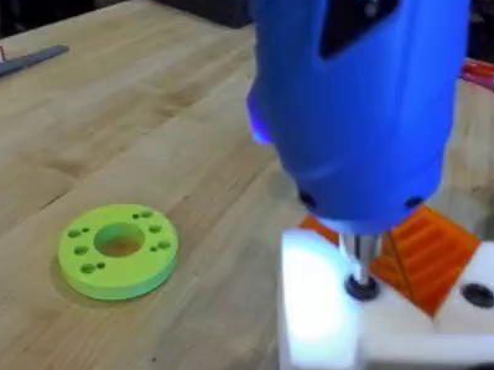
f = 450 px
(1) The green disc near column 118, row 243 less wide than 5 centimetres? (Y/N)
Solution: N.
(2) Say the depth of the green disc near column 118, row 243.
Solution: 36.6 centimetres.
